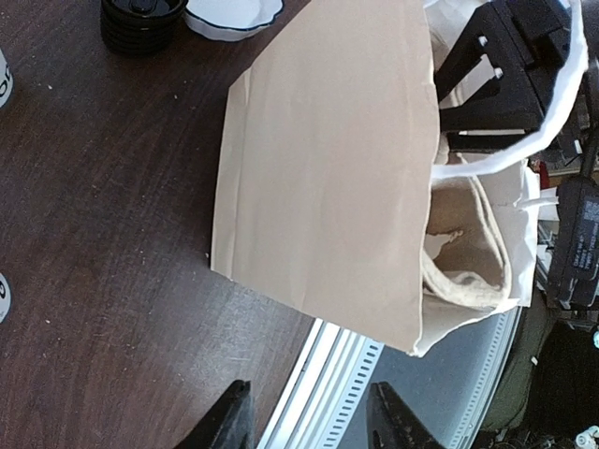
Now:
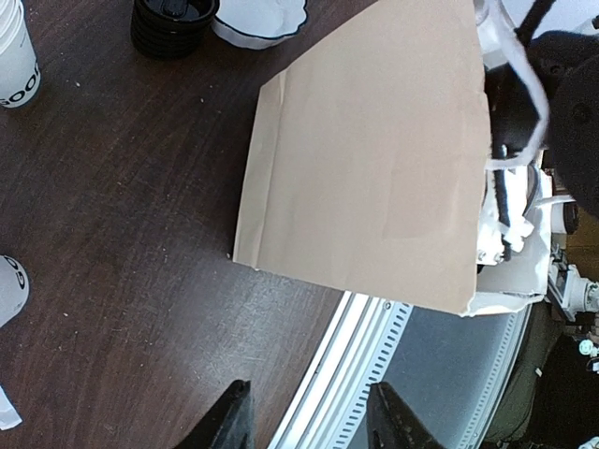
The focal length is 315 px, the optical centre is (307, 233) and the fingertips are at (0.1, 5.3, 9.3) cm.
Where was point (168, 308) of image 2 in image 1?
[148, 311]
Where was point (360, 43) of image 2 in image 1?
[313, 39]
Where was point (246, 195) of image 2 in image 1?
[219, 199]
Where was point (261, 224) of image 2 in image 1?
[233, 232]
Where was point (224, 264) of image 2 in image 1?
[202, 264]
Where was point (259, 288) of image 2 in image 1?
[240, 287]
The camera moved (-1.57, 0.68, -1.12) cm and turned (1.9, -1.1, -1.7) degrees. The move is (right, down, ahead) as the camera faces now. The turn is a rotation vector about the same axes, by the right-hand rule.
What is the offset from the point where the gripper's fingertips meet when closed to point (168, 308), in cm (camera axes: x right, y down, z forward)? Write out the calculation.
Same point in image 1: (148, 311)
Lens distortion: too large to triangulate
Depth ≈ 30.7 cm
Right of the camera ≈ -14.9 cm
Down from the camera ≈ 7.9 cm
Offset = (right, down, depth) − fingertips = (-14.9, 7.9, 30.7) − (0.1, 5.3, 9.3) = (-15.0, 2.6, 21.4) cm
Would the fingertips close on that exact spot? no
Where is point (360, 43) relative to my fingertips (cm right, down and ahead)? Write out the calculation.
Same point in image 1: (313, 39)
Lens distortion: too large to triangulate
Depth ≈ 15.8 cm
Right of the camera ≈ 3.1 cm
Down from the camera ≈ -11.0 cm
Offset = (right, down, depth) − fingertips = (3.1, -11.0, 15.8) − (0.1, 5.3, 9.3) = (3.0, -16.3, 6.5) cm
Would the fingertips close on that exact spot? no
